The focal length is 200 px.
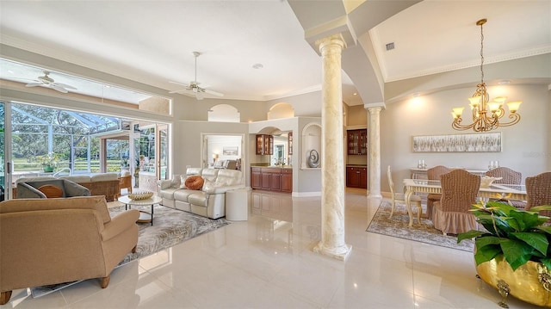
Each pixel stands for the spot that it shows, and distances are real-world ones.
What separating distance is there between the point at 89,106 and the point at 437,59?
8.34 metres

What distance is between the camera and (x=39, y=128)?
267 inches

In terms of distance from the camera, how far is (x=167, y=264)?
2422 mm

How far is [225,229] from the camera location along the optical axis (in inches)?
140

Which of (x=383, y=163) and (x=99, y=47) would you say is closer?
(x=99, y=47)

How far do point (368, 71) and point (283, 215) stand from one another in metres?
3.46

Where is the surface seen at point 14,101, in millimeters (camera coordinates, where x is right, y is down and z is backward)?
(-5138, -1033, -4004)

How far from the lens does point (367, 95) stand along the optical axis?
5.55 m

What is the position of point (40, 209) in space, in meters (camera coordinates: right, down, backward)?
(-2.10, 0.49, -1.82)

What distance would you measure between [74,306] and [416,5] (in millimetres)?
5285

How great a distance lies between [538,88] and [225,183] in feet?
25.1

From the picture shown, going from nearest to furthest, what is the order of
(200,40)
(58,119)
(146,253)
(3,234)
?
(3,234)
(146,253)
(200,40)
(58,119)

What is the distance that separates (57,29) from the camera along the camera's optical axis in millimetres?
3623

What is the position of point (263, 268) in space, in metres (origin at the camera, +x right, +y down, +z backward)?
(-0.13, 1.31, -2.32)

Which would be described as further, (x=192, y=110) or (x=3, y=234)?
(x=192, y=110)

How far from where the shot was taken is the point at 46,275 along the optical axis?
6.04 feet

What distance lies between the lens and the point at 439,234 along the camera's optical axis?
3.30 meters

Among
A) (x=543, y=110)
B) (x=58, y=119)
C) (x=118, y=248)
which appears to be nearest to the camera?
(x=118, y=248)

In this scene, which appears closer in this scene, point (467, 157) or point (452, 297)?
point (452, 297)

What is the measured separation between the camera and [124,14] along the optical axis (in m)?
3.20

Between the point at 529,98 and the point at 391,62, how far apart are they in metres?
3.42

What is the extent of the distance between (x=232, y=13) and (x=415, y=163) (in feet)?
20.1

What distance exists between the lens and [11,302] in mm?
1812
